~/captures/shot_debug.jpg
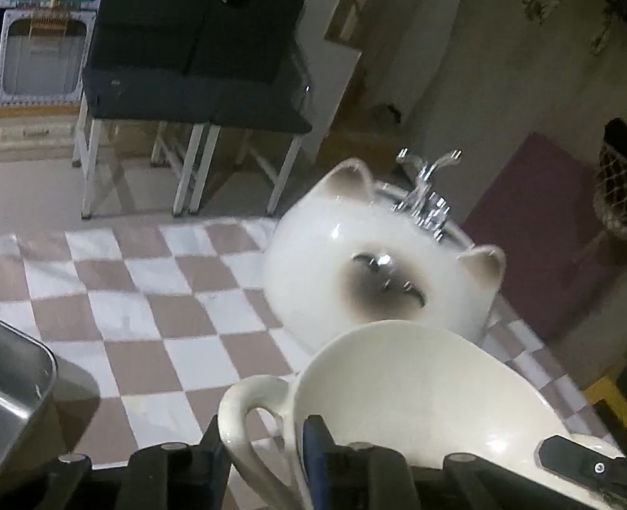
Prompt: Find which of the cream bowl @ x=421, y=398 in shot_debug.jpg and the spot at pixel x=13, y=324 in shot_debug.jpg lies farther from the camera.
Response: The spot at pixel x=13, y=324 in shot_debug.jpg.

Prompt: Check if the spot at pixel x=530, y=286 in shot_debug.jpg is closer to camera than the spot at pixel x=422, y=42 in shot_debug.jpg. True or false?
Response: True.

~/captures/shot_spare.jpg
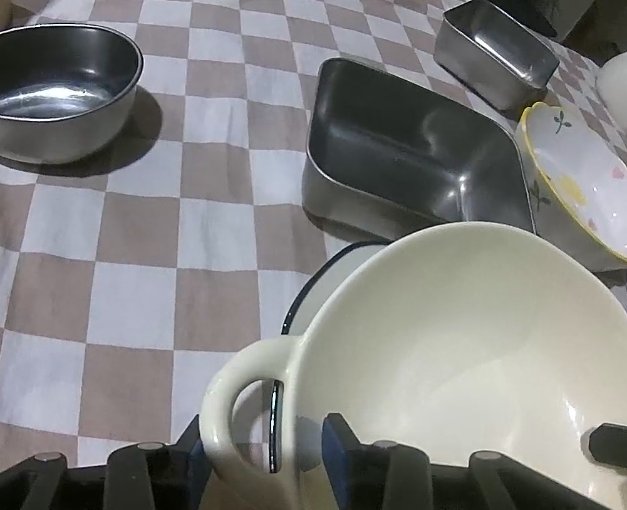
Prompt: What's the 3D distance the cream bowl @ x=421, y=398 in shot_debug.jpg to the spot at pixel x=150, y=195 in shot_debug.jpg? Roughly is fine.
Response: 163cm.

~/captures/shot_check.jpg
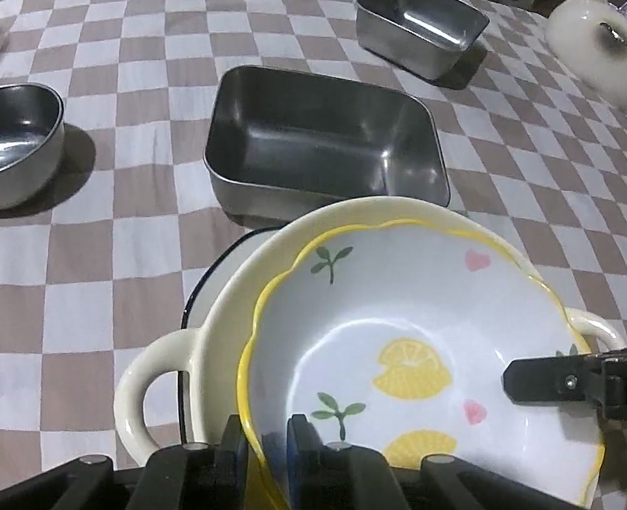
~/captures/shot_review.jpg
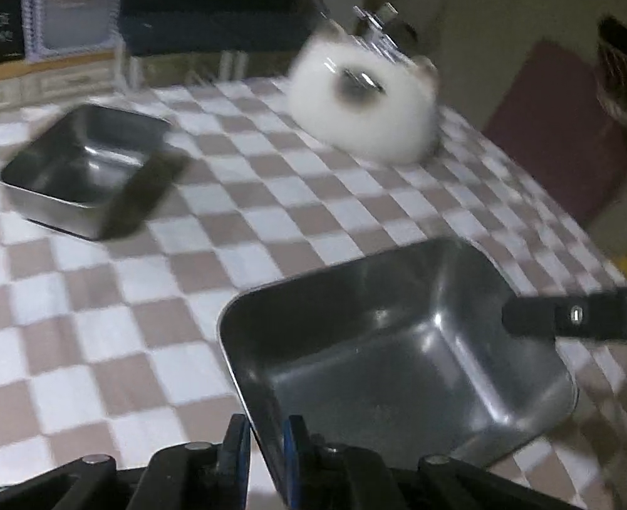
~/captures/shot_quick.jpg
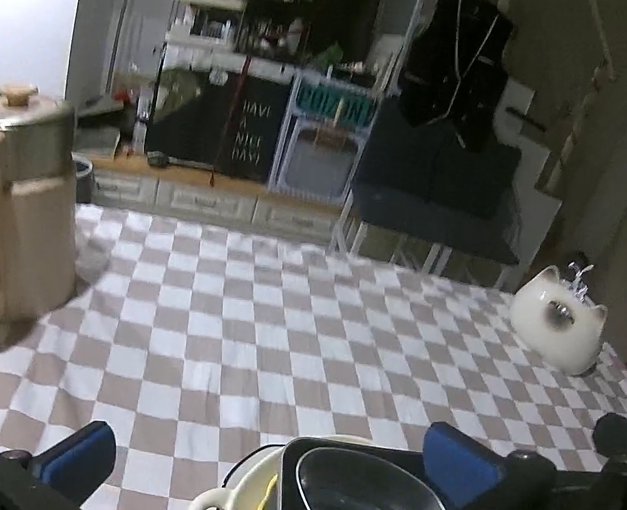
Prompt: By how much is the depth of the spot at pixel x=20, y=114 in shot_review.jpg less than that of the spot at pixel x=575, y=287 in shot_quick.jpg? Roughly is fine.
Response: 25cm.

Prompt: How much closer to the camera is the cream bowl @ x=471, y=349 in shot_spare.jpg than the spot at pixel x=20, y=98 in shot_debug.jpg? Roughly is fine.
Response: 119cm.

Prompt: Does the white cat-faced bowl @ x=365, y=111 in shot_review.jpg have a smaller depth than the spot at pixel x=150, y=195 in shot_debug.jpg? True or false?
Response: True.

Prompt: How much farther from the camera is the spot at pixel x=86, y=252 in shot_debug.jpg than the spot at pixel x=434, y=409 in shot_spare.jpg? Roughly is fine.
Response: 12cm.

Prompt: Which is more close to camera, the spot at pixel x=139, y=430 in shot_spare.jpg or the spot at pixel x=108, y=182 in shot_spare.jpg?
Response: The spot at pixel x=139, y=430 in shot_spare.jpg.

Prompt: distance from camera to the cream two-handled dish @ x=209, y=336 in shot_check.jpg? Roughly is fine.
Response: 15cm.

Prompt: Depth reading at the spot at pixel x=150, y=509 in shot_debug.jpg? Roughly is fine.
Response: 7cm.

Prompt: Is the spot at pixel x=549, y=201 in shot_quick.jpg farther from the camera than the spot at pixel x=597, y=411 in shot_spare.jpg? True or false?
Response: True.

